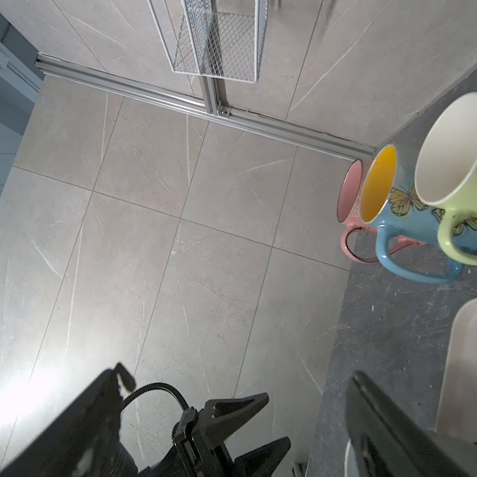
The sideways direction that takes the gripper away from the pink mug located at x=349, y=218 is left.
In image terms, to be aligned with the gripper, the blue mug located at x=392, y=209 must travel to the left.
